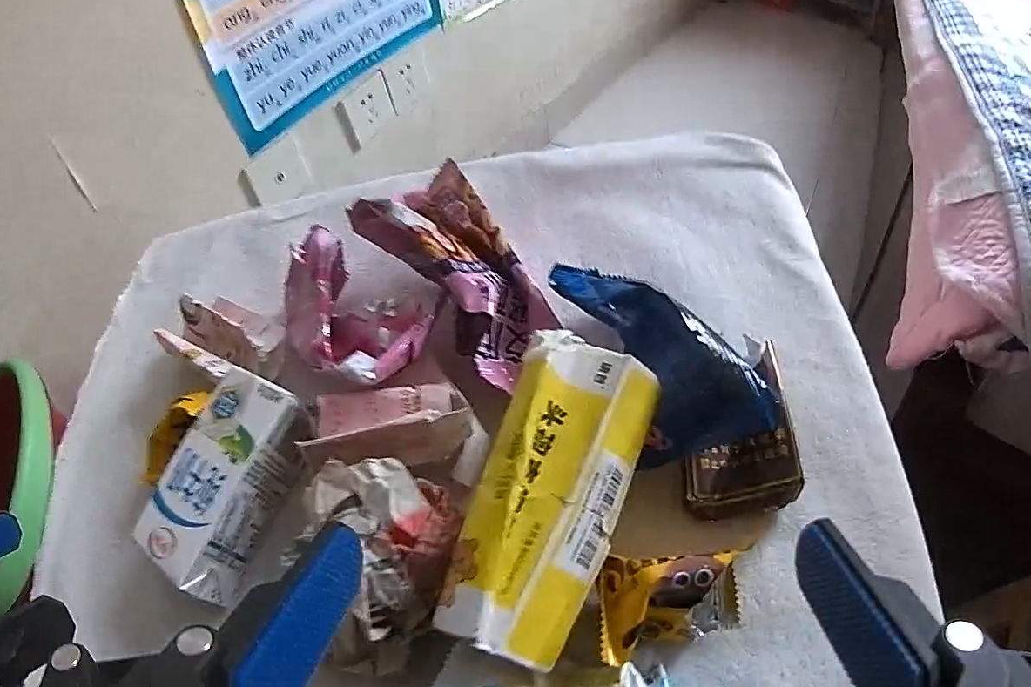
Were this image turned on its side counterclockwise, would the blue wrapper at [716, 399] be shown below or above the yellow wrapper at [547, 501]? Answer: above
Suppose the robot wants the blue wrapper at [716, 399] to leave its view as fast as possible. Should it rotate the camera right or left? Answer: left
